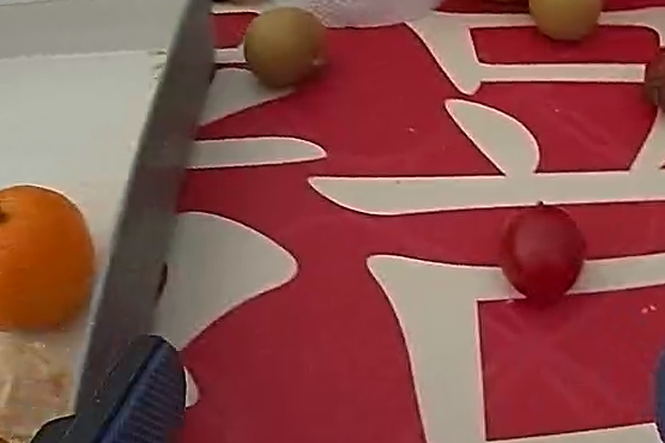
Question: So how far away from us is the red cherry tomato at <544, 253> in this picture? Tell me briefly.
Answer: Roughly 17.0 cm.

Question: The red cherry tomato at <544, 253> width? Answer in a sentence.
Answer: My estimate is 2.1 cm.

